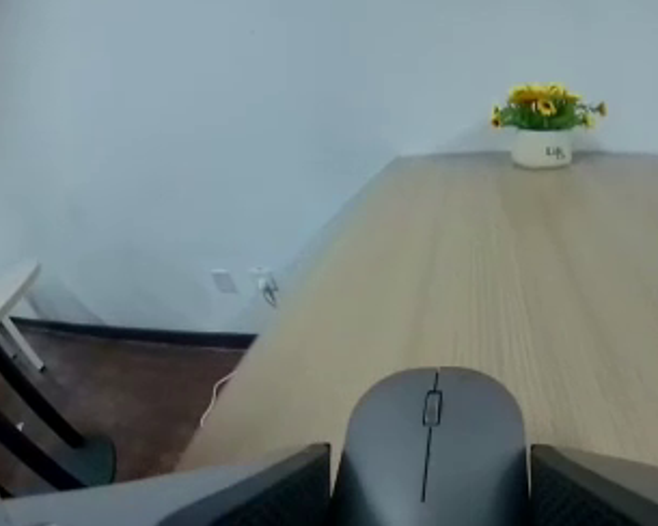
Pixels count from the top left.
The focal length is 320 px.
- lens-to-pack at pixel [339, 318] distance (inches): not found
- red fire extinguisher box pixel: no red fire extinguisher box visible
